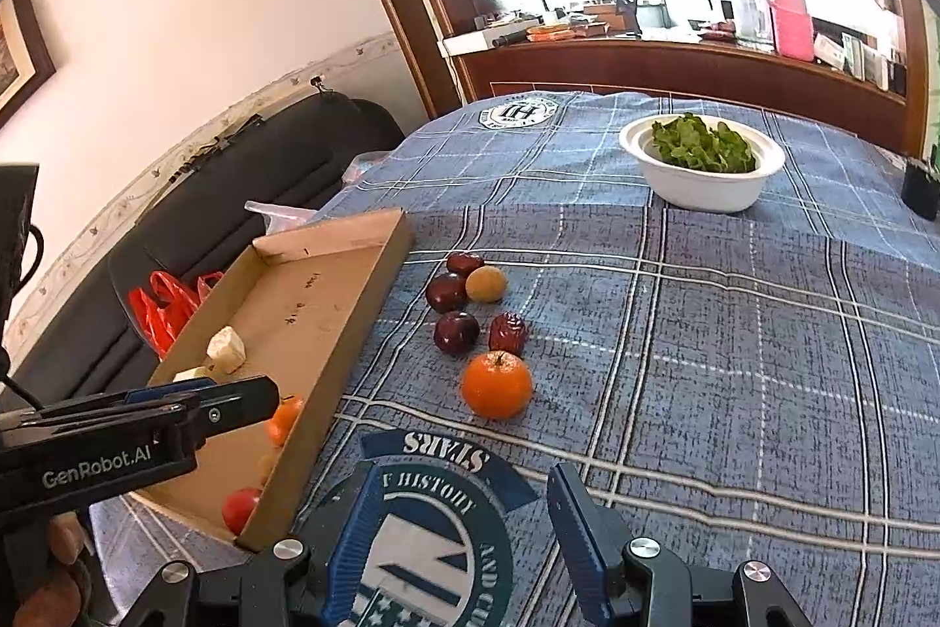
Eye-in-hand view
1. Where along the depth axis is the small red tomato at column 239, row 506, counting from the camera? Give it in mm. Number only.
188
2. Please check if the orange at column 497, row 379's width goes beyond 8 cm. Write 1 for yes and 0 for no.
0
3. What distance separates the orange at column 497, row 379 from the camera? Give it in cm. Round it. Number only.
20
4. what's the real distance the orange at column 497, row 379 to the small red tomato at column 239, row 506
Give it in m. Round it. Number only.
0.16
